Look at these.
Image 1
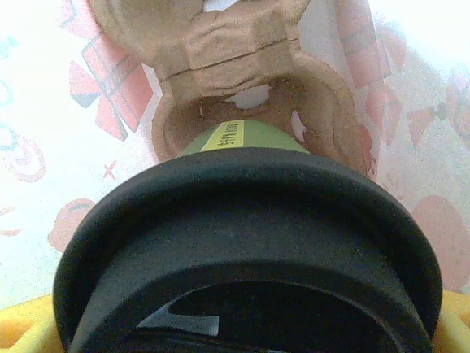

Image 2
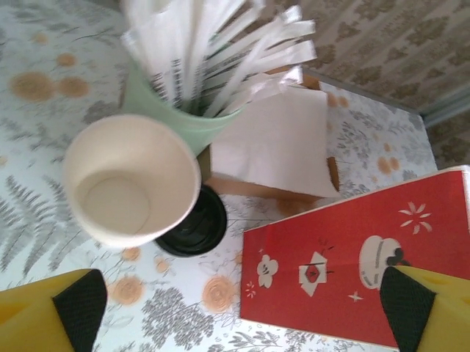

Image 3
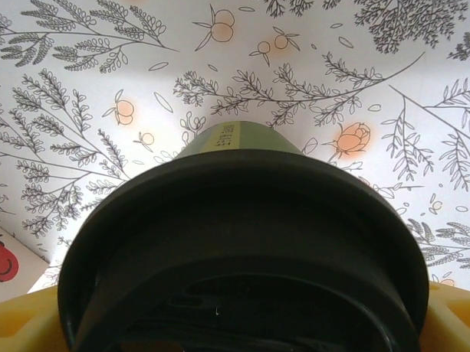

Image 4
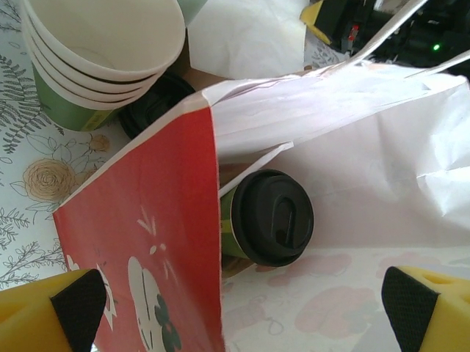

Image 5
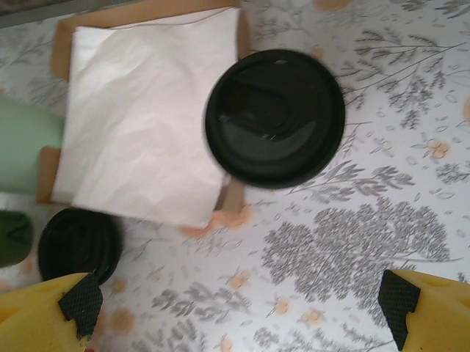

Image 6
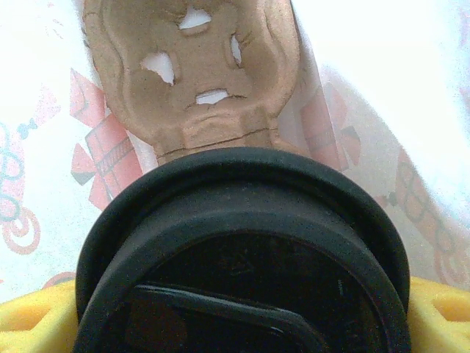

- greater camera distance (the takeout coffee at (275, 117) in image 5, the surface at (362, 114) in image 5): surface at (362, 114) in image 5
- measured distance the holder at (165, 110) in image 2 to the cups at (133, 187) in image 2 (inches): 4.2
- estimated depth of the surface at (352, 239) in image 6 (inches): 2.3
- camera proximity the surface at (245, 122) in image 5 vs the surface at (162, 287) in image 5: surface at (245, 122) in image 5
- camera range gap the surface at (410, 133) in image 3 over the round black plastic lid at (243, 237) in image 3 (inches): 4.5
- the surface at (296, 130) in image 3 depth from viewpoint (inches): 6.7
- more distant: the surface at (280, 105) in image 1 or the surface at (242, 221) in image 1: surface at (280, 105) in image 1
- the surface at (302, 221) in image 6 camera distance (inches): 2.2
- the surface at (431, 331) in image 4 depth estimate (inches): 2.8
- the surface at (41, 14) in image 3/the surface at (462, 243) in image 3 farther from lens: surface at (462, 243) in image 3
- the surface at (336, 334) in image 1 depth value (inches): 2.6
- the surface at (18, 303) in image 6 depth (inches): 2.6
